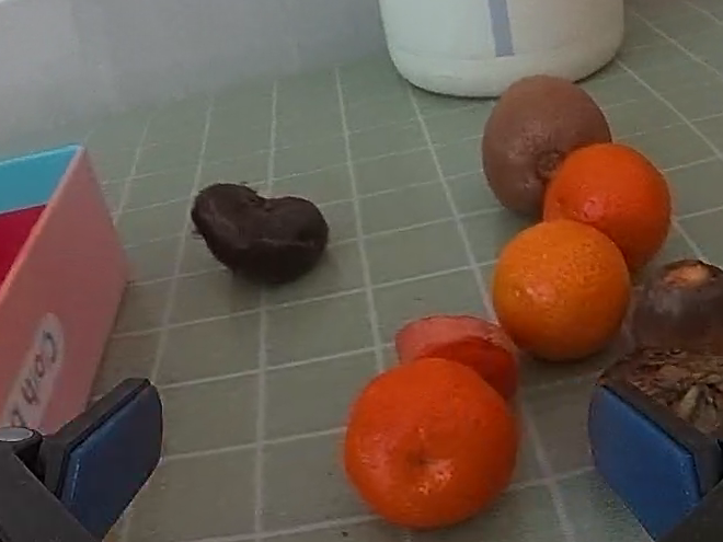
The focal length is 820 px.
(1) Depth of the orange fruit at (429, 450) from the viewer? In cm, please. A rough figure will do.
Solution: About 17 centimeters
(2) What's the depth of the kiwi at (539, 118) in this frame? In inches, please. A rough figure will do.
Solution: About 11 inches
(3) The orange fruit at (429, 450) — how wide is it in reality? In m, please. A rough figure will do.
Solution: About 0.04 meters
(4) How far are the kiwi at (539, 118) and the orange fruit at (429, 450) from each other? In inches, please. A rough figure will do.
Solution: About 5 inches
